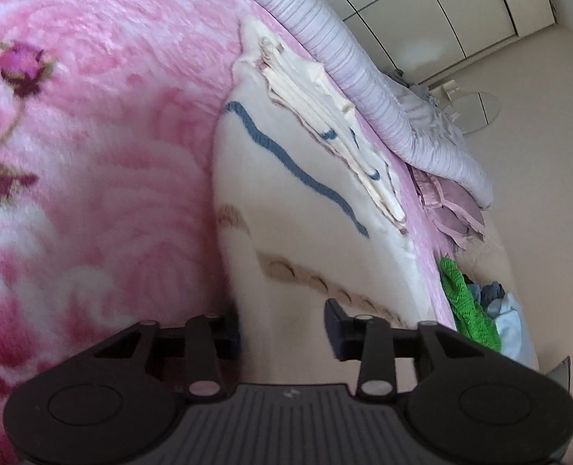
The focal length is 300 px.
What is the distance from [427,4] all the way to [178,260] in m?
2.38

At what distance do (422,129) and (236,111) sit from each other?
974 millimetres

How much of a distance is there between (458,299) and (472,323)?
82 millimetres

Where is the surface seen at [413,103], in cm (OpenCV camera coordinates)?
(55.1, -56.5, 112.2)

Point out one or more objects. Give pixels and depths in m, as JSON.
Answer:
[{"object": "lilac striped rolled quilt", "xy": [376, 99], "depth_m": 0.755}, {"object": "pink flowered blanket", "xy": [100, 178], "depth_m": 0.115}, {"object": "white fleece garment", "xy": [297, 202], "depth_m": 0.235}]

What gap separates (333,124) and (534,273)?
4.631 ft

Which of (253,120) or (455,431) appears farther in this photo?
(253,120)

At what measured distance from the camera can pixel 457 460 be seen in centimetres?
3.5

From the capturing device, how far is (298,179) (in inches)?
10.11

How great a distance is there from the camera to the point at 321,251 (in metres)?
0.23

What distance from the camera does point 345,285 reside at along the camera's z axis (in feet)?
0.77

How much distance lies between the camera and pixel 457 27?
1.59 meters

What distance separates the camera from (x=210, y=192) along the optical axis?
6.92 inches

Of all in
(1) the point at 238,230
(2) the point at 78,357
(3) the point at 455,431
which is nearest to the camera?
(3) the point at 455,431

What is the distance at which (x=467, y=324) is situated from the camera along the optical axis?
68.1cm

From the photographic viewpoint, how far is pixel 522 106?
4.633ft

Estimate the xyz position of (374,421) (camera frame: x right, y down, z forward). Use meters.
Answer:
(0.018, 0.038, 0.049)

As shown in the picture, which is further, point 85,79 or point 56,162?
point 85,79
